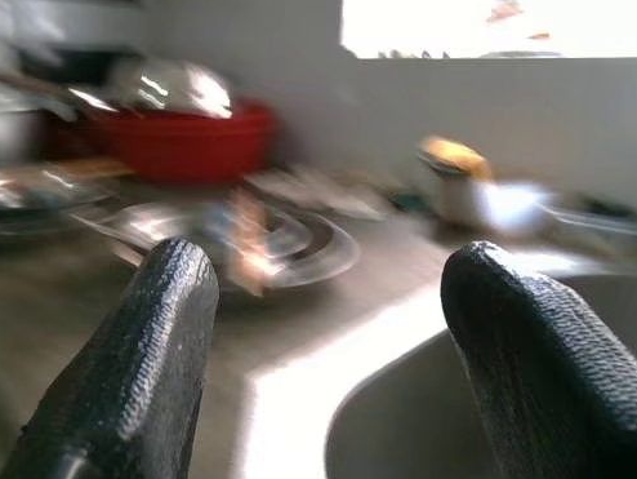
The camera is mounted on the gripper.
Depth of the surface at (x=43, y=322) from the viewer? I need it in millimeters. It's about 348 mm away.
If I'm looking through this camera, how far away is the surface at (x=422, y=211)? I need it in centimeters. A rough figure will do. I'd estimate 66 cm.
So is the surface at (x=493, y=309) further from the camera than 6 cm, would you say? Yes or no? yes
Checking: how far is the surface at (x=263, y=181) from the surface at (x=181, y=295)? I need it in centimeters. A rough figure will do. That's roughly 74 cm.
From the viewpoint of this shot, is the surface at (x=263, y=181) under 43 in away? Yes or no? yes
